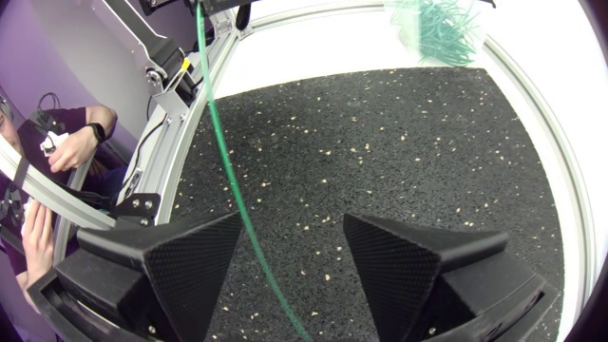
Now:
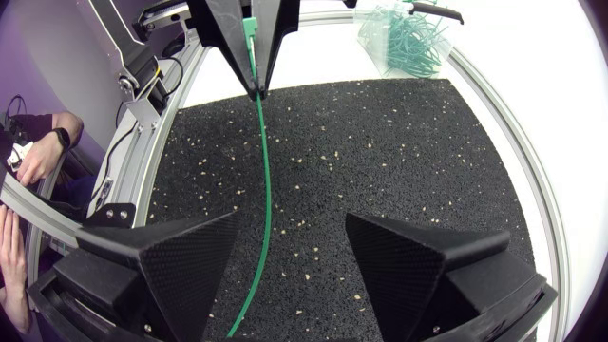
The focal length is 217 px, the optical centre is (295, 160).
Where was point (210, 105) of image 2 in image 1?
[239, 96]
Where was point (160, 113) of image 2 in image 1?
[188, 105]
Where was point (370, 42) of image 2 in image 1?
[403, 29]
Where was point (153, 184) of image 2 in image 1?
[180, 175]
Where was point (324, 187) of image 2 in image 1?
[352, 182]
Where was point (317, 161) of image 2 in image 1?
[347, 153]
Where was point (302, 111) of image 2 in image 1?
[332, 101]
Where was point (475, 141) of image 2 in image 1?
[514, 136]
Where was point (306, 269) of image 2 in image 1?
[326, 269]
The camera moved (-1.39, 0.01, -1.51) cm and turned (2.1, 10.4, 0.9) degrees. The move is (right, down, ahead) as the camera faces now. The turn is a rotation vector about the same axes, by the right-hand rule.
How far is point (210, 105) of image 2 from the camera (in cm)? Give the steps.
In image 1: (239, 96)
Lens distortion: too large to triangulate
Depth ≈ 38.6 cm
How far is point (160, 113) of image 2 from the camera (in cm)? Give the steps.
In image 1: (188, 105)
Lens distortion: too large to triangulate
Depth ≈ 35.5 cm
